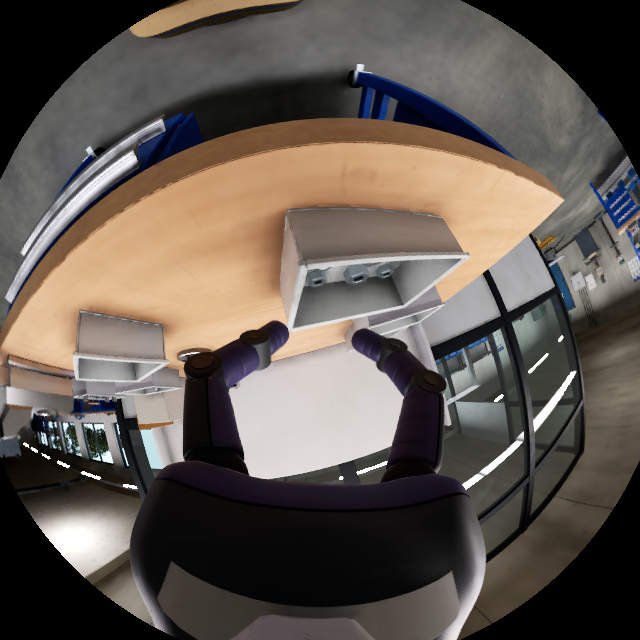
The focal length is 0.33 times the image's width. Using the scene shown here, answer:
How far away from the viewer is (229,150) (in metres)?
0.084

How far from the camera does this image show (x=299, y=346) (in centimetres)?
57.7

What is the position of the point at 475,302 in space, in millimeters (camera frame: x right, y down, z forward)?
(804, -90, 880)

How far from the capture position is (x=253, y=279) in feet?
0.643

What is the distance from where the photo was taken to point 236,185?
9.5cm

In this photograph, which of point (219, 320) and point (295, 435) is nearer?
point (219, 320)

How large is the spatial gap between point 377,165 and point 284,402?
0.683m

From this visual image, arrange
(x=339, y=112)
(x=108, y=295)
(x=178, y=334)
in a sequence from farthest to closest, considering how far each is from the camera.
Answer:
1. (x=339, y=112)
2. (x=178, y=334)
3. (x=108, y=295)

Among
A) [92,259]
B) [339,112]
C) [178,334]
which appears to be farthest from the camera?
[339,112]

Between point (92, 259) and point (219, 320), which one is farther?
point (219, 320)

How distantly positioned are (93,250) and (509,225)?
463 millimetres

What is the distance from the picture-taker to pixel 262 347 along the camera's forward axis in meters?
0.107

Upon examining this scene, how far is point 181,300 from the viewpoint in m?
0.184

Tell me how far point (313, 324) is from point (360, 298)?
6.6 cm

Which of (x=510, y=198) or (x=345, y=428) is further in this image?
(x=345, y=428)

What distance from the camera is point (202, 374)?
3.00 inches

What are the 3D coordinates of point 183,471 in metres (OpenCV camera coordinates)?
(-0.031, 0.034, 0.032)

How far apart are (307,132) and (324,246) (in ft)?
0.245

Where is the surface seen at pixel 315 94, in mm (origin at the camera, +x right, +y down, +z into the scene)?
(-18, -916, 500)

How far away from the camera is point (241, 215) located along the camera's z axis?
0.386 ft

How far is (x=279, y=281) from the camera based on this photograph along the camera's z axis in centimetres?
21.5

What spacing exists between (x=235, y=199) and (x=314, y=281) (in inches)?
4.67
